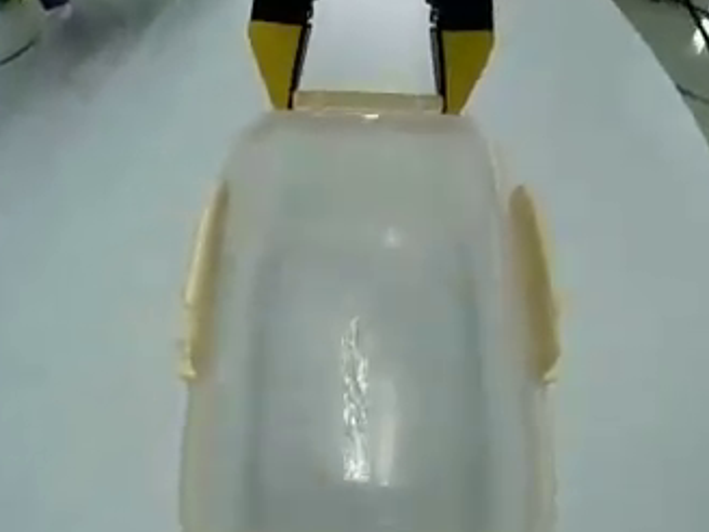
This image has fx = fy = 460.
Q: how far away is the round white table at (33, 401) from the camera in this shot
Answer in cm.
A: Approximately 21 cm
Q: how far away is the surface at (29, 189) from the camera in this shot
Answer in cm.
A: Approximately 30 cm
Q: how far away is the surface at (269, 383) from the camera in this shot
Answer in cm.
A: Approximately 17 cm
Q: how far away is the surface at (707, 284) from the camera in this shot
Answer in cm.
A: Approximately 23 cm
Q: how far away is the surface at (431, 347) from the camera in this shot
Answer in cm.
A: Approximately 17 cm
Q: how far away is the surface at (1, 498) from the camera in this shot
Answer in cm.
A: Approximately 18 cm
